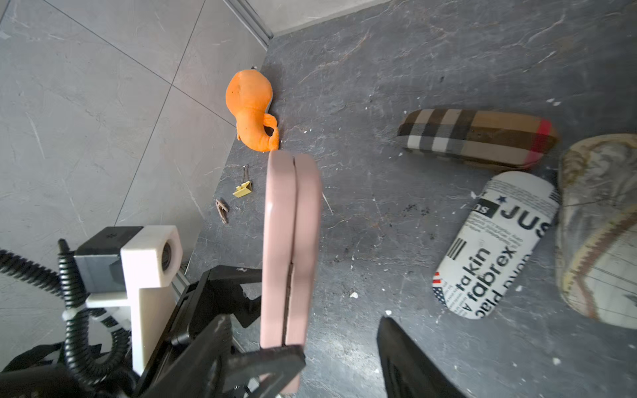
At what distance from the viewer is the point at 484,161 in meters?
0.265

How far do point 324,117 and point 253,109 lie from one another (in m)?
0.184

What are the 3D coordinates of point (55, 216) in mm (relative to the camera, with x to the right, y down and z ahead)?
(-534, 34, 474)

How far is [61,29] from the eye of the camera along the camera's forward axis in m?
0.423

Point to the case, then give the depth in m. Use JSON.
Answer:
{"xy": [291, 241], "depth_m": 0.115}

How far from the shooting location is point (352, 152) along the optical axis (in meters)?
0.404

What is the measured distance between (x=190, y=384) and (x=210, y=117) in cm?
70.4

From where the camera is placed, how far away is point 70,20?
16.84 inches

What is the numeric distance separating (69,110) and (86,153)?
8.2cm

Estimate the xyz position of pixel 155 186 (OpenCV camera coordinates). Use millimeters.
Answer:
(-404, -31, 598)

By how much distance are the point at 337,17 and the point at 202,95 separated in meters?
0.401

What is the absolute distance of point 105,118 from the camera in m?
0.495

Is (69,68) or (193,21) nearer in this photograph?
(69,68)

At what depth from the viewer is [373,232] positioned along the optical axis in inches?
13.63

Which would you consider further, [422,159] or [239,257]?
[239,257]

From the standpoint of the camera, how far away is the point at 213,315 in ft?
0.666

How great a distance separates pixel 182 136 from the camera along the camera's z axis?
0.618 m

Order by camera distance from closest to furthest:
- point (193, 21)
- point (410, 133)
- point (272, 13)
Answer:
point (410, 133)
point (193, 21)
point (272, 13)
